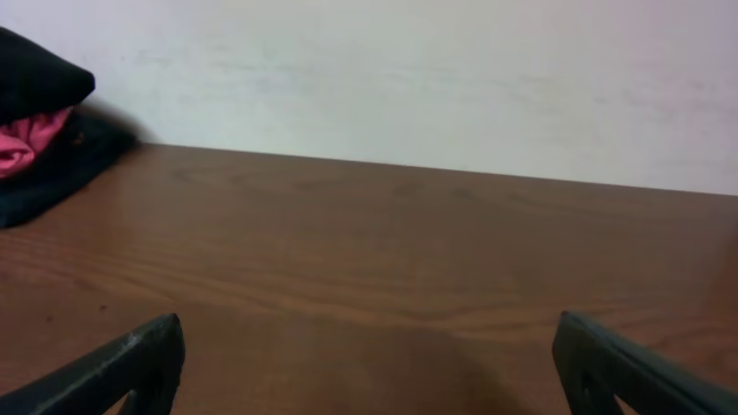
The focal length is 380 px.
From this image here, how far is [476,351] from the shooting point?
1.003 ft

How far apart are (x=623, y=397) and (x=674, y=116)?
621 mm

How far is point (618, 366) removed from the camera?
72mm

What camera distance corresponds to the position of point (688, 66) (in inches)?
19.52

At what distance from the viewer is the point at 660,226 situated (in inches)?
19.39

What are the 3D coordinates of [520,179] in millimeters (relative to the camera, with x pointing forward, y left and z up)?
(593, -239, 45)

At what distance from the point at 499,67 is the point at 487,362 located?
39.6 centimetres

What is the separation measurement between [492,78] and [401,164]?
0.607ft

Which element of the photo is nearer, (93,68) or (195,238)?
(195,238)

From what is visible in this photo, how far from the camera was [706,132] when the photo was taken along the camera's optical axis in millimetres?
536

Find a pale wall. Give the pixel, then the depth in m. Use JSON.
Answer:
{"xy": [404, 80], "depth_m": 0.543}

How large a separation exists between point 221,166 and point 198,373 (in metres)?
0.372

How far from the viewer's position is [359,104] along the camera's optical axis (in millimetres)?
569

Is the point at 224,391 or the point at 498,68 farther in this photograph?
the point at 498,68

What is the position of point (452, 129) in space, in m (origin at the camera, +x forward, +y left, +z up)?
(0.571, -0.127, 0.119)

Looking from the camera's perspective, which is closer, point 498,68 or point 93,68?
point 498,68

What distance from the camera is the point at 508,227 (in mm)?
469

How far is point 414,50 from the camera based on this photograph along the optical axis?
52.2 cm
